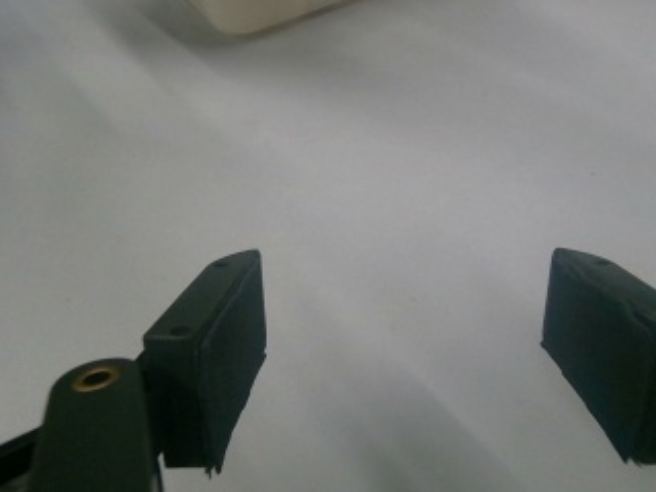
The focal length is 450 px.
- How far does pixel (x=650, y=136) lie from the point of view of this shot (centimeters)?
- 19.0 cm.
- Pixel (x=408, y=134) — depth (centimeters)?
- 21.0 cm.
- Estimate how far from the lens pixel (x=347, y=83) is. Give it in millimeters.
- 242 mm.
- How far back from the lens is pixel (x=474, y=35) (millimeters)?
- 258 mm.
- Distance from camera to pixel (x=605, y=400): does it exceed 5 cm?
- Yes.
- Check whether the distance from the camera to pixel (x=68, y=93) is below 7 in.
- No.
